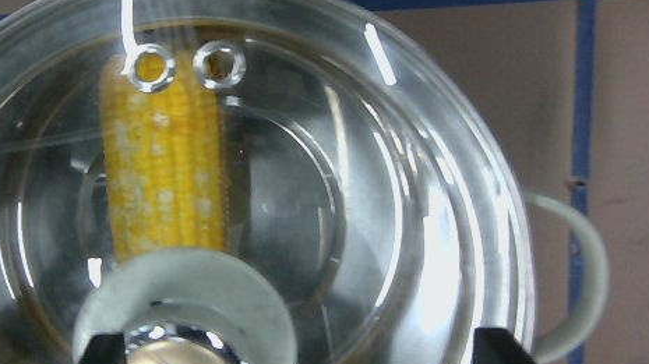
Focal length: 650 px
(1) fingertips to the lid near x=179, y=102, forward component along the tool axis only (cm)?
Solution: Roughly 10.5 cm.
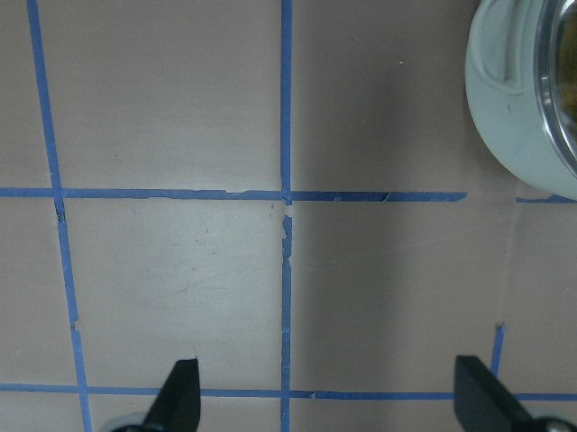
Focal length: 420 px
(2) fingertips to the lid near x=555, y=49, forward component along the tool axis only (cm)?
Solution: Roughly 13.1 cm.
